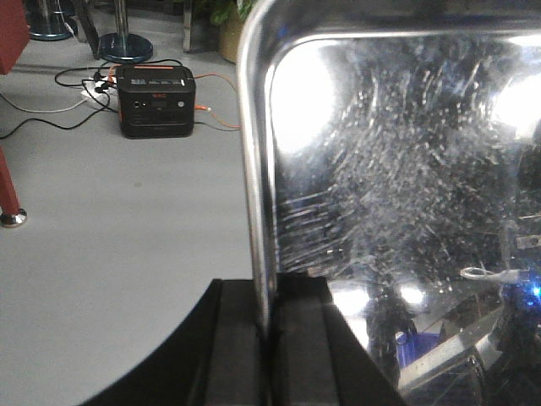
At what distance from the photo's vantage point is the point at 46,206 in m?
1.576

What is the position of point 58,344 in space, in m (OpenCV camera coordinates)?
(-0.578, 0.459, 1.215)

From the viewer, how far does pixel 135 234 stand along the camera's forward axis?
1555mm

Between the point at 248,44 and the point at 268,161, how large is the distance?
0.042m

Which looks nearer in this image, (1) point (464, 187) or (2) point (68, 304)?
(1) point (464, 187)

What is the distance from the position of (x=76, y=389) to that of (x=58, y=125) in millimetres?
1161

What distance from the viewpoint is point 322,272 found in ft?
0.506

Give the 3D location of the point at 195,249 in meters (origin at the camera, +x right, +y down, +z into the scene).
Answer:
(-0.242, 0.242, 1.581)

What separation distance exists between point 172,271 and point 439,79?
140.0 centimetres

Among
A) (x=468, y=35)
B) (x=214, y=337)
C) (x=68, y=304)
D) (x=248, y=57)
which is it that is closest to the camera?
(x=214, y=337)

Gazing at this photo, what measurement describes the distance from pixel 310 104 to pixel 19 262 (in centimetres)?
152.7

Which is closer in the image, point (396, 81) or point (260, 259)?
point (260, 259)

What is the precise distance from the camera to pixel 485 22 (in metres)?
0.160

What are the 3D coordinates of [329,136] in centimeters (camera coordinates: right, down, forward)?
(2.6, -1.8, 15.3)

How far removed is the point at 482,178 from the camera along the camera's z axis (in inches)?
6.43

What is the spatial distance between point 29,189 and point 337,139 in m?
1.695

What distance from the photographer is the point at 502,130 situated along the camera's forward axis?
0.538 ft

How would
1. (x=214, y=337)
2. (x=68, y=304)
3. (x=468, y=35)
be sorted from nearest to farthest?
(x=214, y=337) → (x=468, y=35) → (x=68, y=304)

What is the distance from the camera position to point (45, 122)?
6.167 ft

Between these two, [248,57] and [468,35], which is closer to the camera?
[248,57]

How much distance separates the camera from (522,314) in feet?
0.576

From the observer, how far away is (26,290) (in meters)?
1.320

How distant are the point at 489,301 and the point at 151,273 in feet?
4.551
